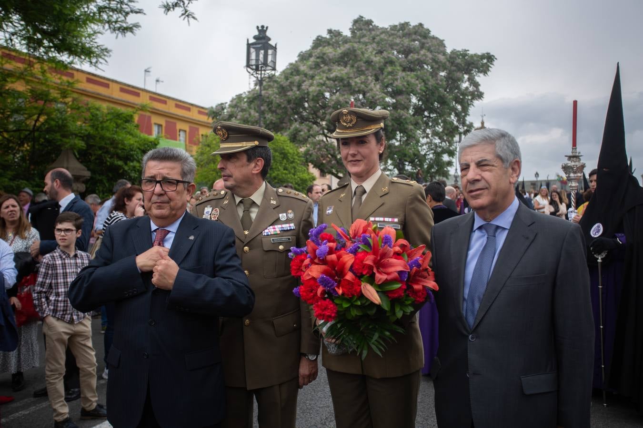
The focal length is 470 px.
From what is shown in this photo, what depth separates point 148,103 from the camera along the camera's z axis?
51.5 feet

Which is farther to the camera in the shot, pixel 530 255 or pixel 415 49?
pixel 415 49

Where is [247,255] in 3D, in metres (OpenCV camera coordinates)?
(-0.47, 0.26, 2.93)

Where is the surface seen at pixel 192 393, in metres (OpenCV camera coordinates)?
(-0.64, 0.89, 2.30)

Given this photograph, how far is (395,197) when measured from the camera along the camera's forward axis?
118 inches

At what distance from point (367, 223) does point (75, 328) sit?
3.64 meters

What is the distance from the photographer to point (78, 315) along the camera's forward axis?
15.2ft

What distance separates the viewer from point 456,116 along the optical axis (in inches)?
1081

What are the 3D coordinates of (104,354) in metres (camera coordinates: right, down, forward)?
(-2.94, 1.89, 6.30)

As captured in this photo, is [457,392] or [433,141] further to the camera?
[433,141]

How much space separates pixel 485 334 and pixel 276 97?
940 inches

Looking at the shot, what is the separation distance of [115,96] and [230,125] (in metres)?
30.4

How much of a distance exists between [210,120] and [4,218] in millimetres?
32251

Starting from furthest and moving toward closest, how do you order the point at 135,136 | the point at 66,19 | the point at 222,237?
the point at 135,136 > the point at 66,19 > the point at 222,237

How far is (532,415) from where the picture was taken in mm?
2045

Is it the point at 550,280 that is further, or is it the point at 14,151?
the point at 14,151

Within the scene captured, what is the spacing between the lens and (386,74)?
2436 cm

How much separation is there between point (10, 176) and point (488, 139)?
12311 millimetres

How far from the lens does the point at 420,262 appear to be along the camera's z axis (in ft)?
7.10

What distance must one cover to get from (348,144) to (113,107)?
1463 centimetres

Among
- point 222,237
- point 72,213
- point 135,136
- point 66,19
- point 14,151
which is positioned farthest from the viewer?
point 135,136

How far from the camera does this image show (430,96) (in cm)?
2558

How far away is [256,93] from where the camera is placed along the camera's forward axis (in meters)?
25.8
